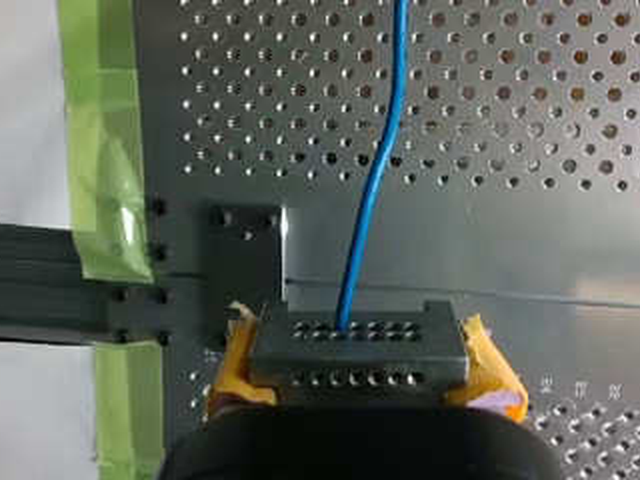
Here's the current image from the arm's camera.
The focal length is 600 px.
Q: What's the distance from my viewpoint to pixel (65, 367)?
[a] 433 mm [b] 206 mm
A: [a]
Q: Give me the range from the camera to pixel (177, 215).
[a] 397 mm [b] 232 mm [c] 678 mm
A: [a]
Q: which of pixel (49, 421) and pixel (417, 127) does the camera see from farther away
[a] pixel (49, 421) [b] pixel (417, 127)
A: [a]
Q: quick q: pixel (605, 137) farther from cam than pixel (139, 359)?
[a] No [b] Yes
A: [a]
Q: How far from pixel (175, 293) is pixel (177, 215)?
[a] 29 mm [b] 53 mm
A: [b]
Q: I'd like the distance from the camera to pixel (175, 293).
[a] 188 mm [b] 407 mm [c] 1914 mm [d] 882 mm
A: [b]
